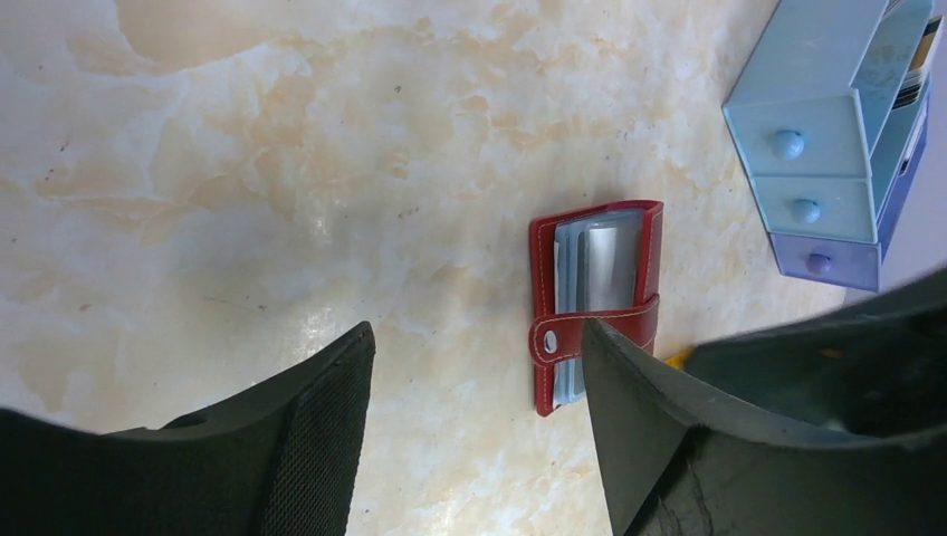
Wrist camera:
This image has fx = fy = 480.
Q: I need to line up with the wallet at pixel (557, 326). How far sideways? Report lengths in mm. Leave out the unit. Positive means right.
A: +32
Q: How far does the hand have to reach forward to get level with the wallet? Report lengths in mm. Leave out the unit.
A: 31
